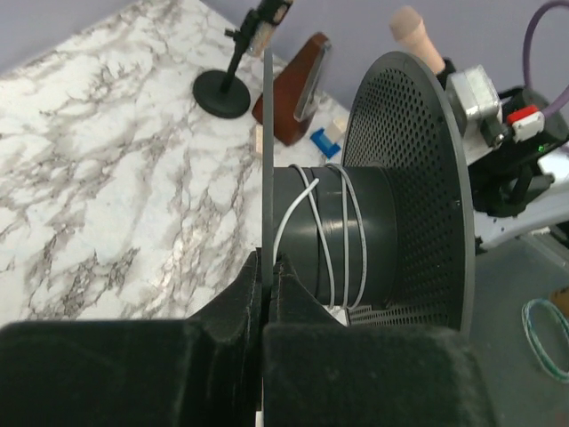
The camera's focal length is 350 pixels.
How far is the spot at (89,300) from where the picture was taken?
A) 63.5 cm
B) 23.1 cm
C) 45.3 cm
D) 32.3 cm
C) 45.3 cm

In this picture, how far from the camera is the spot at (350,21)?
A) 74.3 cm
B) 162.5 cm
A) 74.3 cm

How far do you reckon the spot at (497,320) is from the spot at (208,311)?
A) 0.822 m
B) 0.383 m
A) 0.822 m

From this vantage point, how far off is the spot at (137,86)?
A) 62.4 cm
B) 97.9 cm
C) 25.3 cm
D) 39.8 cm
A) 62.4 cm

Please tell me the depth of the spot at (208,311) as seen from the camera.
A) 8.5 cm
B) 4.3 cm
A) 8.5 cm

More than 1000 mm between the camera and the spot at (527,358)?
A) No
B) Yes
A) No

